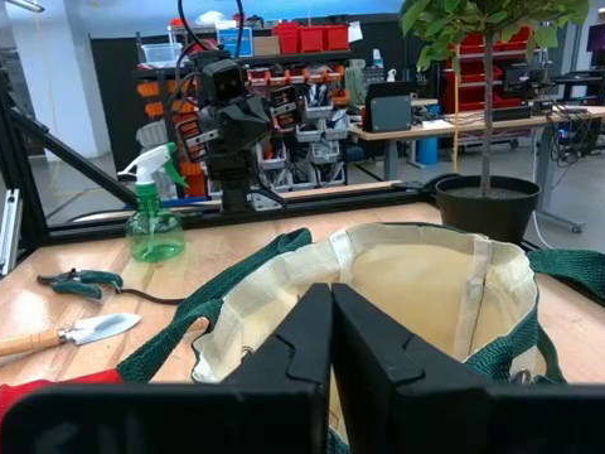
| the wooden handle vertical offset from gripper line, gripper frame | Down by 20 centimetres |
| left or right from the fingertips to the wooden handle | Left |
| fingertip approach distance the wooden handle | 25 centimetres |
